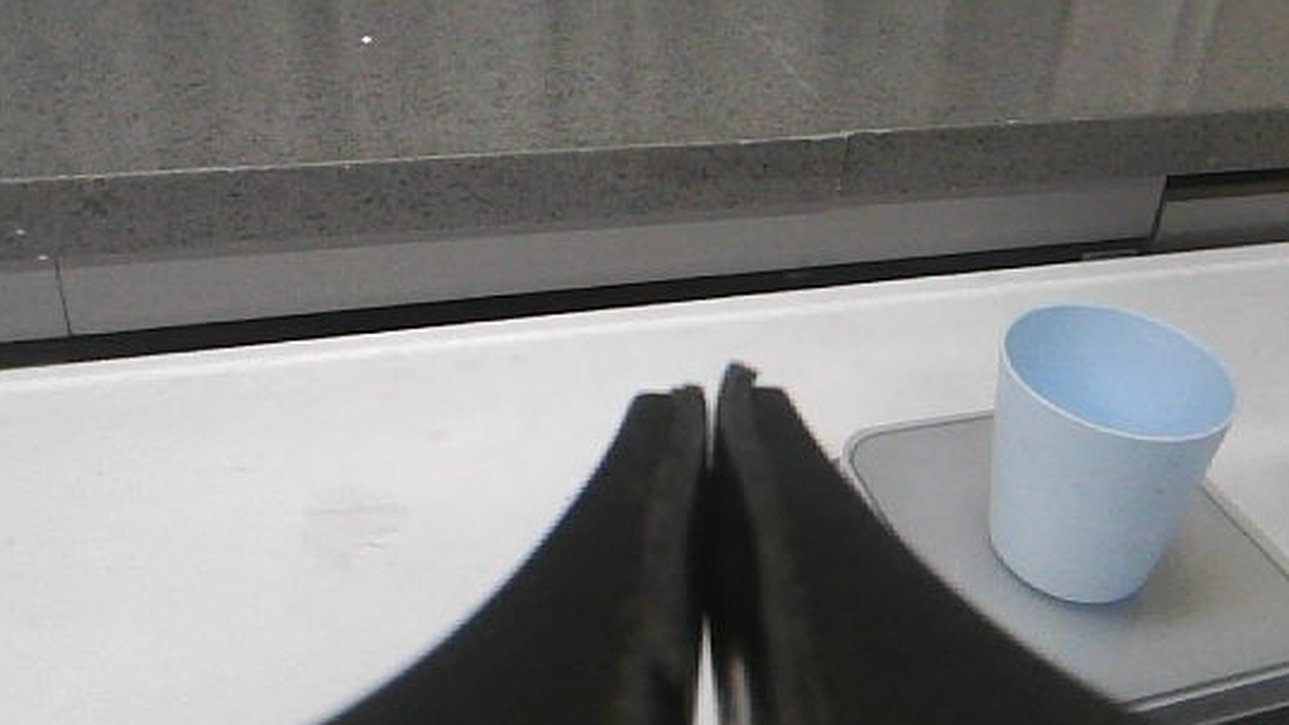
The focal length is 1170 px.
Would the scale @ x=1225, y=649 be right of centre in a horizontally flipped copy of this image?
no
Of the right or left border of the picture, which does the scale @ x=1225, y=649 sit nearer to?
right
